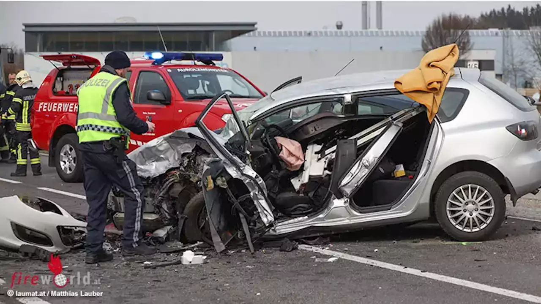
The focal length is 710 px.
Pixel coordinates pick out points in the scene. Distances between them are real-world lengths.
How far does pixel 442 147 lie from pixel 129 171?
2829 millimetres

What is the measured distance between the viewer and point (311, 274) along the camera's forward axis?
5.80 meters

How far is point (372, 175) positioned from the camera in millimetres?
6824

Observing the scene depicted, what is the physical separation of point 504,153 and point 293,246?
6.91 ft

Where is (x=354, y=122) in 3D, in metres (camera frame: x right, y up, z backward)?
(0.83, 0.29, -7.00)

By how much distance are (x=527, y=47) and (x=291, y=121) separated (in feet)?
187

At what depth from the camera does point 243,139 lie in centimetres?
663

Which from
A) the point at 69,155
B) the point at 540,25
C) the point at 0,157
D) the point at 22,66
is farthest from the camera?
the point at 540,25

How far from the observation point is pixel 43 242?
646 cm

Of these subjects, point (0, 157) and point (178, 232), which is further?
point (0, 157)

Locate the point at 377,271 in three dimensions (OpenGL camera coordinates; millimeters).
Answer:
(875, -979, -5832)

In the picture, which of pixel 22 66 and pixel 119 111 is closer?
pixel 119 111

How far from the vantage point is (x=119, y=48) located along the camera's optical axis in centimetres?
5244

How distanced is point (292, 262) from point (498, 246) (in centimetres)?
194

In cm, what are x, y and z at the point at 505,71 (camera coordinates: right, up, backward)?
(1951, 668, -5922)

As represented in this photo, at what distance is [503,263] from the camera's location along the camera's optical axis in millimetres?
5996

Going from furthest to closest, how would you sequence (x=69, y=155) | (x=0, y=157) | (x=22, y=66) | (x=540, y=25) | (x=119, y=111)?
(x=540, y=25), (x=22, y=66), (x=0, y=157), (x=69, y=155), (x=119, y=111)

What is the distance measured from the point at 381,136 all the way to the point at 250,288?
208cm

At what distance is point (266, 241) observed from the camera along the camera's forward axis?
6754mm

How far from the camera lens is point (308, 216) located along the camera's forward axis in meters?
6.64

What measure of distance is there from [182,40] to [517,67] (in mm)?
27799

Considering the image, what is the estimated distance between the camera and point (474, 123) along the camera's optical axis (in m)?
6.54

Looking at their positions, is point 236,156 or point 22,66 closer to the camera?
point 236,156
